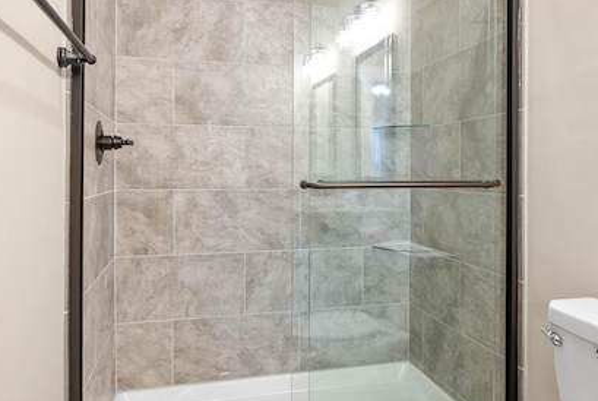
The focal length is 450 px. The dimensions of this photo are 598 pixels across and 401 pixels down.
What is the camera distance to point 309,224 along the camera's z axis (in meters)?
1.42

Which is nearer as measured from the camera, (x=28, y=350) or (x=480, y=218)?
(x=28, y=350)

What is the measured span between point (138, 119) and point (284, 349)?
4.01ft

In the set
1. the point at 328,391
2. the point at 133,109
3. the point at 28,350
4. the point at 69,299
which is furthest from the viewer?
the point at 133,109

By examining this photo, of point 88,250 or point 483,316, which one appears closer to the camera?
point 88,250

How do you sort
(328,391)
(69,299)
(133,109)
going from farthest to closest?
(133,109) → (328,391) → (69,299)

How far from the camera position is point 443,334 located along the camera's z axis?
5.11 ft

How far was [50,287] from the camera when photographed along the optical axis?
1012mm

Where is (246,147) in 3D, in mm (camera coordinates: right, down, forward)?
(-239, -246, 1999)

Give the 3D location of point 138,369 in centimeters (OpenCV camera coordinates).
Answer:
(-68, 71, 195)

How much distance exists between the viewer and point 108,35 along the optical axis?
167 centimetres

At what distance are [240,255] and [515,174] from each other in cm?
118

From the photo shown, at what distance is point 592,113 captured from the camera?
3.92 ft

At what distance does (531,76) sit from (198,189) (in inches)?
53.6

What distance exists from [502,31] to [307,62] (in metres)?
0.68

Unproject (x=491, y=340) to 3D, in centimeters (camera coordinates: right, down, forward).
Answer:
(65, 47, 155)

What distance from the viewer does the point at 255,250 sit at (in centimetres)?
205

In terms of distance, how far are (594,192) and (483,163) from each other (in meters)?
0.36

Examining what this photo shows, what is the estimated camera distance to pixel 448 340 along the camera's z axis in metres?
1.57

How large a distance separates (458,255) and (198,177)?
1.11 m

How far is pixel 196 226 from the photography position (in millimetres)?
1981

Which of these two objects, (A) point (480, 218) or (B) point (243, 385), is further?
(B) point (243, 385)

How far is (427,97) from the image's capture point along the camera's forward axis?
1428 mm
